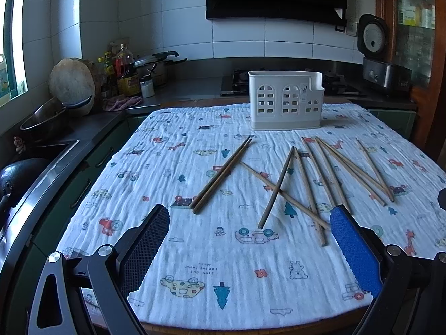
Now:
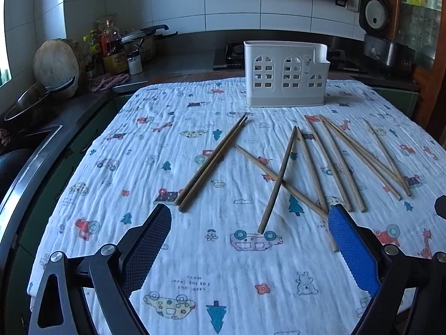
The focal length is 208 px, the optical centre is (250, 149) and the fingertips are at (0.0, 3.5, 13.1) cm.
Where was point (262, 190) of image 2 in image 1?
[262, 198]
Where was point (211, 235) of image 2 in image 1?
[220, 231]
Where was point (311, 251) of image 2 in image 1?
[302, 245]
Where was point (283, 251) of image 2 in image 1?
[278, 245]
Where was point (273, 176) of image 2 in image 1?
[272, 186]
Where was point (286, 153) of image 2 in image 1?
[284, 168]
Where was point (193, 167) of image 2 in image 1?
[205, 179]
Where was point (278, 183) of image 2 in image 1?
[276, 192]
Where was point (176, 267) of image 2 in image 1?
[190, 256]
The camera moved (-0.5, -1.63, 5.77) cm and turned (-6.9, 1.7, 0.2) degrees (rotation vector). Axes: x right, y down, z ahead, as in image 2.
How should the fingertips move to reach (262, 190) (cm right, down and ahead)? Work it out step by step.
Match in image 1: (262, 198)
Lens distortion: small
Without the rotation = (262, 198) rotated by (6.9, -1.7, -0.2) degrees = (256, 172)
Disparity in y = 172 - 190 = -18 px
Pixels from centre = 172 - 149 = 23 px
Depth = (focal length · move down - pixels from centre · move ahead) / disparity = (208 · (-1.63) - 23 · 5.77) / (-18) = (-339.04 - 132.71) / (-18) = -471.75 / (-18) = 26.2 cm
Right of the camera ≈ 1.6 cm
Down from the camera ≈ 5.3 cm
From the fingertips = (right, down, depth) - fingertips = (1.6, 5.3, 26.2) - (0.0, 3.5, 13.1) = (1.6, 1.8, 13.1) cm
If I closed now, would that point be between the fingertips? no
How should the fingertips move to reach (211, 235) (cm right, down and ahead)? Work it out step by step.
Match in image 1: (220, 231)
Lens distortion: small
Without the rotation = (220, 231) rotated by (6.9, -1.7, -0.2) degrees = (215, 204)
Disparity in y = 204 - 235 = -31 px
Pixels from centre = 204 - 149 = 55 px
Depth = (focal length · move down - pixels from centre · move ahead) / disparity = (208 · (-1.63) - 55 · 5.77) / (-31) = (-339.04 - 317.35) / (-31) = -656.39 / (-31) = 21.2 cm
Right of the camera ≈ -4.2 cm
Down from the camera ≈ 9.5 cm
From the fingertips = (right, down, depth) - fingertips = (-4.2, 9.5, 21.2) - (0.0, 3.5, 13.1) = (-4.2, 6.0, 8.1) cm
If I closed now, would that point be between the fingertips? no
